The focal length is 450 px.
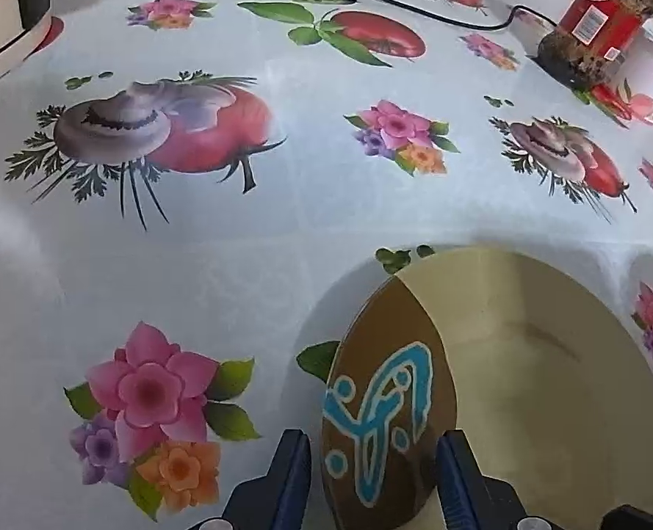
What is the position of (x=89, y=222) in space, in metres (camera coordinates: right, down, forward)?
(-0.088, -0.018, 0.151)

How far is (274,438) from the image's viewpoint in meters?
0.125

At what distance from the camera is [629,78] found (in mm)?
346

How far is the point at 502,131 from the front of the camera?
0.251 meters

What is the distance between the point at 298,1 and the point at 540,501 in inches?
13.12

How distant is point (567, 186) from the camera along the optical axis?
23.9 cm

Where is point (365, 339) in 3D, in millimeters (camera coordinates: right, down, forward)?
(11, 21, 127)

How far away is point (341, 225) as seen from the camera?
17.6 centimetres

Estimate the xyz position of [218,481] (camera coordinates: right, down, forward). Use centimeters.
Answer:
(-3.2, 6.0, 11.4)

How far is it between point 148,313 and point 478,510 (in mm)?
112

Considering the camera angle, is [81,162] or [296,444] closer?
[296,444]

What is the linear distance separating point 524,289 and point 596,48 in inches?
11.13

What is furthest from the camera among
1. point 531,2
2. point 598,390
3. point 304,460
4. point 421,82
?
point 531,2

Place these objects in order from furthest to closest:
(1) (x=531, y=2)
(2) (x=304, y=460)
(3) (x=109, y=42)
(1) (x=531, y=2)
(3) (x=109, y=42)
(2) (x=304, y=460)

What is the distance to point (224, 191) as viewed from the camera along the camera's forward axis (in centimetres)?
17.2

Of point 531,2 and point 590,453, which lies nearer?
point 590,453

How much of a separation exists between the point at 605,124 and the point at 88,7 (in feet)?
1.337

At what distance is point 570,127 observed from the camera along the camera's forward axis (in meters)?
0.289

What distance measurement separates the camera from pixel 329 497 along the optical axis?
101 mm

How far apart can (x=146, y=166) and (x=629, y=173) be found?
32.1 centimetres

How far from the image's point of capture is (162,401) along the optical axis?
12.3 cm

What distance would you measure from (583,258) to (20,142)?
27.7cm

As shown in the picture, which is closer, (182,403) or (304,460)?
(304,460)
